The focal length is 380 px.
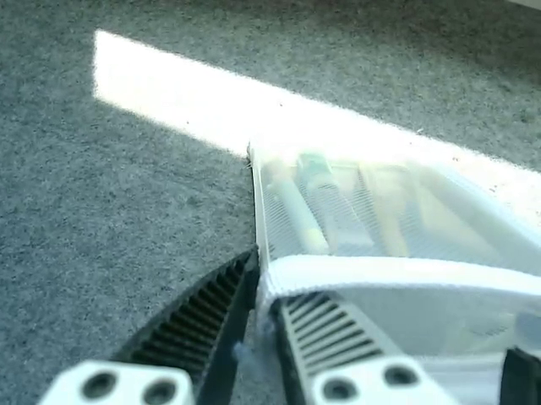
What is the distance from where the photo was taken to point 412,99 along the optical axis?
12.67 inches

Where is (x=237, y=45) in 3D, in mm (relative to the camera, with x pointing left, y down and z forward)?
(29, -139, 339)

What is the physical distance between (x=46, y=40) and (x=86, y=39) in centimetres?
3.4

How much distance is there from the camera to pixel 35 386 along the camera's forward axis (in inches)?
8.92

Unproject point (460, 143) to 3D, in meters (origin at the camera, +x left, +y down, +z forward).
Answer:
(-0.152, -0.047, 0.306)

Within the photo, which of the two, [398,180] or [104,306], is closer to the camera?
[104,306]

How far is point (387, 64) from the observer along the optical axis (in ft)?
1.102

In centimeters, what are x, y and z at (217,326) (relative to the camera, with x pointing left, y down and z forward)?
(1.3, 3.2, 9.8)

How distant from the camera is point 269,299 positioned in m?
0.111

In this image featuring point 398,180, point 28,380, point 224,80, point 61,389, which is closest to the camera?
point 61,389

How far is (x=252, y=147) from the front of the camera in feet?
0.966

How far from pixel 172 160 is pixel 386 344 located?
0.774ft

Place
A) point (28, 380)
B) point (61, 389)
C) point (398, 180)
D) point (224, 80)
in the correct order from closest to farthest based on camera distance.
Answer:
point (61, 389), point (28, 380), point (398, 180), point (224, 80)

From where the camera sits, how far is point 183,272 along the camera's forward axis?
10.10 inches

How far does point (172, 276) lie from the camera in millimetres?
255

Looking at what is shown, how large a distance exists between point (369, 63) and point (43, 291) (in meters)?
0.308

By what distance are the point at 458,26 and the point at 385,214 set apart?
0.719 ft

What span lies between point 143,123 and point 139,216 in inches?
3.12

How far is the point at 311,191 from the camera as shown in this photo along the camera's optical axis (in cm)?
26.8

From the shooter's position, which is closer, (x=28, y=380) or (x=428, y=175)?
(x=28, y=380)

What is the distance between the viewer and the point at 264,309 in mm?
113

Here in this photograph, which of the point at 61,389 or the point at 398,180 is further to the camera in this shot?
the point at 398,180

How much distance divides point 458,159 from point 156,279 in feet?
0.796
